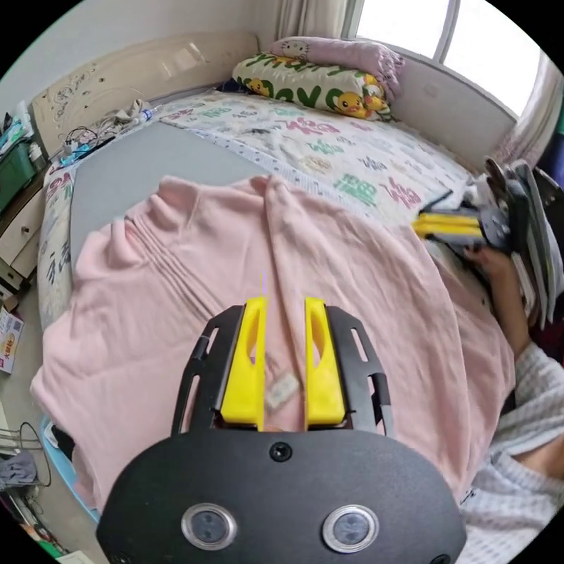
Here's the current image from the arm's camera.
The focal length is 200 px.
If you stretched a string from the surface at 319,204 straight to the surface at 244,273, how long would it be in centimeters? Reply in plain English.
My estimate is 30.6 cm.
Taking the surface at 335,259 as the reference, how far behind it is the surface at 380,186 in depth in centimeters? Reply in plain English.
by 27.6 cm
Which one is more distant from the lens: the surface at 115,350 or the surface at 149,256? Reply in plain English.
The surface at 149,256 is further away.
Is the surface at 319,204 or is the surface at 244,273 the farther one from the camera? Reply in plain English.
The surface at 319,204 sits farther back.
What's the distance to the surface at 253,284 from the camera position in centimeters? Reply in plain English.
42.8 cm, roughly.
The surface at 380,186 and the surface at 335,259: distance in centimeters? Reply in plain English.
Close to 53.9 cm.
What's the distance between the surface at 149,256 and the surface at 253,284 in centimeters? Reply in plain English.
My estimate is 29.2 cm.
